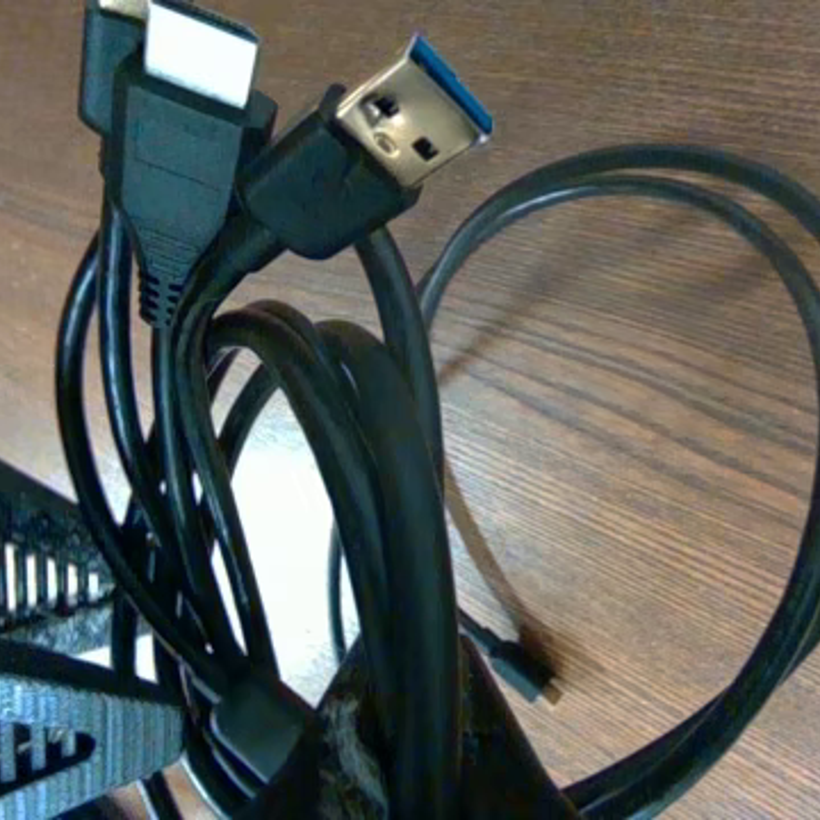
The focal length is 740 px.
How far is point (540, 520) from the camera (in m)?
0.245
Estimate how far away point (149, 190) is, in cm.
11.2
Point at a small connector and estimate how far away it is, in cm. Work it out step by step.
Pixel: (415, 115)
Endpoints: (372, 154), (458, 80)
Size in the image = √((458 − 372)² + (154 − 80)²) = 113 px
True size ≈ 1.5 cm
Depth = focal length × true size ÷ size in the image = 740 × 1.5 ÷ 113 = 9.8 cm
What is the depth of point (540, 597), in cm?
24.8
